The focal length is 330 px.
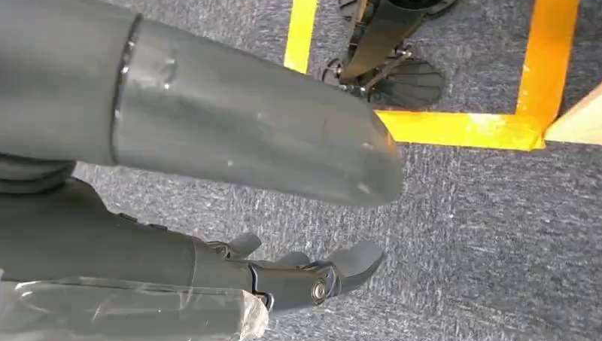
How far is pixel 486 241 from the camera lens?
0.58m

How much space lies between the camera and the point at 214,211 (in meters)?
0.81

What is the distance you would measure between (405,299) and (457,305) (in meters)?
0.09

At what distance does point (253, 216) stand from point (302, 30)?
450 mm

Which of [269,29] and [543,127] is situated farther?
[269,29]

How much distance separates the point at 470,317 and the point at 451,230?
0.15 metres

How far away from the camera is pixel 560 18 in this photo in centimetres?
56.1

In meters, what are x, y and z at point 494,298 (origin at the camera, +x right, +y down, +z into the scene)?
(0.336, 0.222, 0.565)

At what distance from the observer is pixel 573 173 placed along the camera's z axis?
0.53 m

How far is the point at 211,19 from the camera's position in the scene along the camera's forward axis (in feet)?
2.81

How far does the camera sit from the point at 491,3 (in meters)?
0.60

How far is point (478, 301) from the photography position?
57.5 centimetres

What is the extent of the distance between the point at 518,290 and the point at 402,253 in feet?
0.63

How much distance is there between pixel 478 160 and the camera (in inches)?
23.30

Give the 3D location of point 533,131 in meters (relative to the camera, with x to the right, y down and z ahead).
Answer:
(0.400, -0.067, 0.563)

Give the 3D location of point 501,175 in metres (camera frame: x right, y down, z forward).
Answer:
(0.352, 0.008, 0.575)

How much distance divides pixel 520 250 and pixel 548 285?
0.07 m

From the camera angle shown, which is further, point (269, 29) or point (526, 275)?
point (269, 29)

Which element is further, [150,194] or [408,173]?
[150,194]

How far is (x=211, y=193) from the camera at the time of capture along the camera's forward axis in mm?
823

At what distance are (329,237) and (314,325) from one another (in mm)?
192
